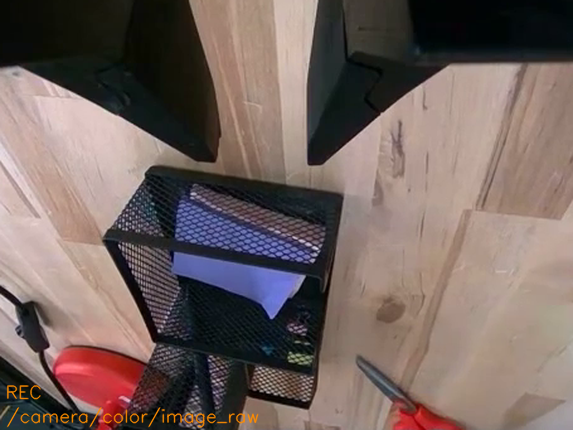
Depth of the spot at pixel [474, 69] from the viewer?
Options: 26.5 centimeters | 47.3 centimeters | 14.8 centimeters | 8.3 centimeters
14.8 centimeters
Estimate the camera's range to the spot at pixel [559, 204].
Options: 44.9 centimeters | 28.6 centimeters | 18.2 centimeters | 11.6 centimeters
18.2 centimeters
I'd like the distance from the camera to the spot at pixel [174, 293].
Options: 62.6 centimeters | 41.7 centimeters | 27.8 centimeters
27.8 centimeters
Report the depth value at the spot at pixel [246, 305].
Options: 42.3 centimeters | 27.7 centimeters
27.7 centimeters
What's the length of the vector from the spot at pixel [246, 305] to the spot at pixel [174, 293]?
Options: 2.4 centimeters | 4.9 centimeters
4.9 centimeters
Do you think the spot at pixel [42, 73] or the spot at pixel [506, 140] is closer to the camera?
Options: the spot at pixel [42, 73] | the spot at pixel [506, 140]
the spot at pixel [42, 73]
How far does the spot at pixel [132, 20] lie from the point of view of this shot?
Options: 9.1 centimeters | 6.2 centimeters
6.2 centimeters
